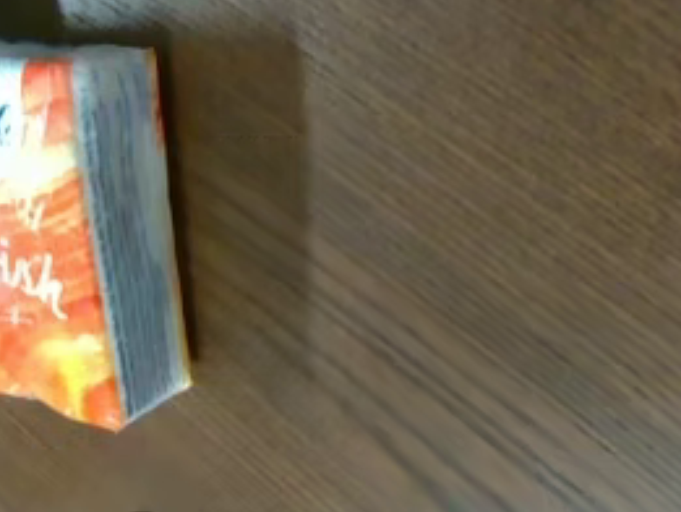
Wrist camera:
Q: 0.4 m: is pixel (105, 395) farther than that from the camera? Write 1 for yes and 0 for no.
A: 0
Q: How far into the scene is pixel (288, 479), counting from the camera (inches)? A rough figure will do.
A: 8
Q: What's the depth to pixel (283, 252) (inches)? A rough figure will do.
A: 7
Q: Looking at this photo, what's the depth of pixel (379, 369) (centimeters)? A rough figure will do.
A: 17
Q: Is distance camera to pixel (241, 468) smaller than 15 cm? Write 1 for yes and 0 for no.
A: 0
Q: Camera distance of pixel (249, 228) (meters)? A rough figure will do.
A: 0.18
